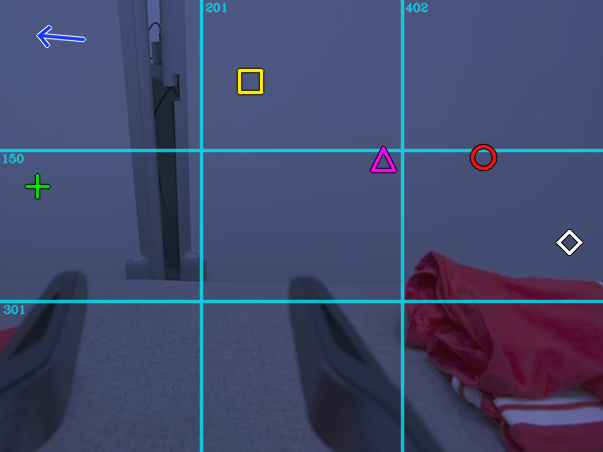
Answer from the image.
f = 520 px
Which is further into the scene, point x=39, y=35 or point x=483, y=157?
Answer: point x=483, y=157
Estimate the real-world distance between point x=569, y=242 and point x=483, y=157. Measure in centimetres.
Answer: approx. 19.7 cm
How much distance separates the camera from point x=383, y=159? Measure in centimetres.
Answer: approx. 77.4 cm
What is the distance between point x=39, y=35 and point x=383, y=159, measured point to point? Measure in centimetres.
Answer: approx. 49.4 cm
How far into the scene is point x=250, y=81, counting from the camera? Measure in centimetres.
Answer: approx. 71.9 cm
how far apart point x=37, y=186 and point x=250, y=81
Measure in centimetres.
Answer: approx. 34.5 cm
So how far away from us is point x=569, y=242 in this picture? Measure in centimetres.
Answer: approx. 84.6 cm
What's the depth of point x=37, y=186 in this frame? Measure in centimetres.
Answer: approx. 72.4 cm
